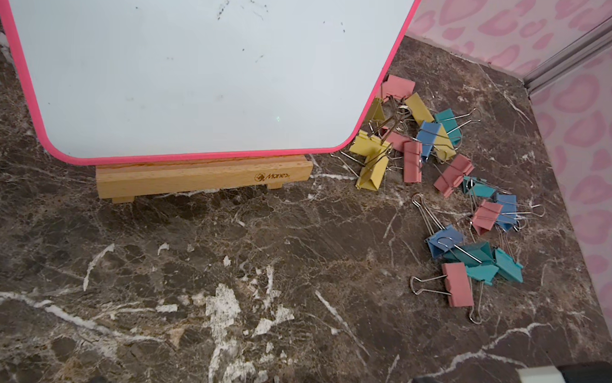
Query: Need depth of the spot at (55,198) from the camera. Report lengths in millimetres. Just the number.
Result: 238
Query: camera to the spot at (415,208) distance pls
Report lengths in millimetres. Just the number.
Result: 446
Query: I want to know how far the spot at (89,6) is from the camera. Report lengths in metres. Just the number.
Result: 0.163
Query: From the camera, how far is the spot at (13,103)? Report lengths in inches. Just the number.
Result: 9.8
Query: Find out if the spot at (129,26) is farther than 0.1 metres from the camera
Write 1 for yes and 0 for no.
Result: 1
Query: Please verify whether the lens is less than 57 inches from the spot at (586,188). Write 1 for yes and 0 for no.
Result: 1
